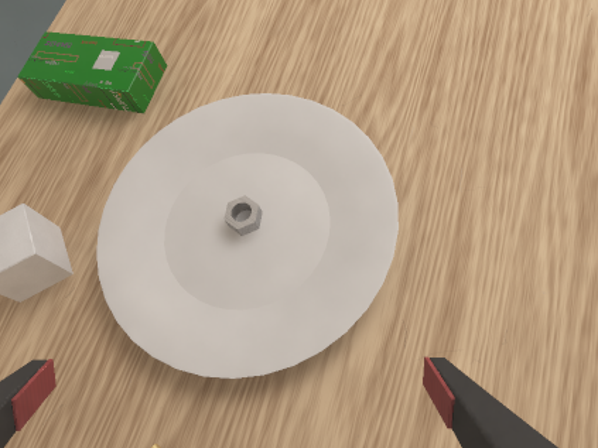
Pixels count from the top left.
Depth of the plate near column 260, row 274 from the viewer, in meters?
From where the picture was taken, the plate near column 260, row 274 is about 0.360 meters away.
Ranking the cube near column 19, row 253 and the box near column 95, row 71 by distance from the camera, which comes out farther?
Of the cube near column 19, row 253 and the box near column 95, row 71, the more distant from the viewpoint is the box.
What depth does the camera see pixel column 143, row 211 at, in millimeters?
The estimated depth of pixel column 143, row 211 from the camera is 393 millimeters.
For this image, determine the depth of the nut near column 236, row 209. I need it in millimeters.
The depth of the nut near column 236, row 209 is 379 millimeters.
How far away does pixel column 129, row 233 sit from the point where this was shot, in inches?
In this image, the depth of pixel column 129, row 233 is roughly 15.1 inches.
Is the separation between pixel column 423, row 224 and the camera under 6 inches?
no
